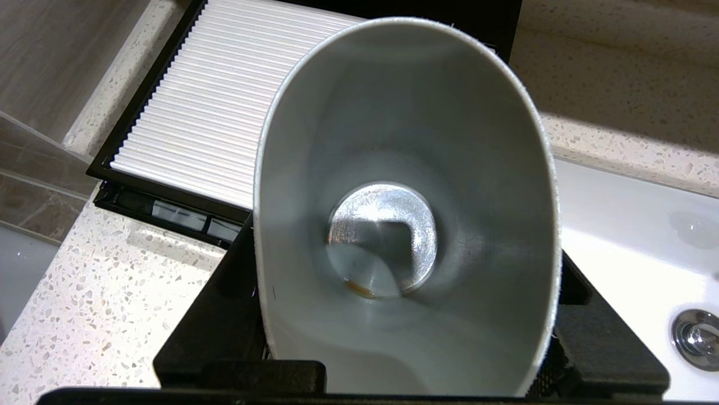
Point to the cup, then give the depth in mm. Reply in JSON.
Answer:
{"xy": [405, 169], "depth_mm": 158}

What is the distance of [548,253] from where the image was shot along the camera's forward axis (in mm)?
85

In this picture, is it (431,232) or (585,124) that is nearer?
(431,232)

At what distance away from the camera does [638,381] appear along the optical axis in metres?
0.070

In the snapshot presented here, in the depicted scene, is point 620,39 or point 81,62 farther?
point 620,39

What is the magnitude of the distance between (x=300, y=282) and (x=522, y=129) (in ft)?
0.247

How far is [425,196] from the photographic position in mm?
165

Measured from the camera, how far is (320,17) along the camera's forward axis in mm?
238

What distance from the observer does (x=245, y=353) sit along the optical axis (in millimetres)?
76

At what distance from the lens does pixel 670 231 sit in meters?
0.322

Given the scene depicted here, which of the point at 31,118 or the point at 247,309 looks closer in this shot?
the point at 247,309

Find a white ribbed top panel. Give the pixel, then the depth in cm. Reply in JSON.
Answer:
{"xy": [224, 95], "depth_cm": 22.1}

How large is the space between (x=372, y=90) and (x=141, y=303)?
0.234 m

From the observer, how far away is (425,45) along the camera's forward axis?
89 millimetres

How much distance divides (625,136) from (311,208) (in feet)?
0.890

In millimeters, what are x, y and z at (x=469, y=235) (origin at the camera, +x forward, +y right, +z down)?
(135, 41, 11)

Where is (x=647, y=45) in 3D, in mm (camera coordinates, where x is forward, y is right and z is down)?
(286, 230, -128)

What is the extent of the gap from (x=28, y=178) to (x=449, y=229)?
2.392ft

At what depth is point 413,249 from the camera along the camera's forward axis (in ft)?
0.546
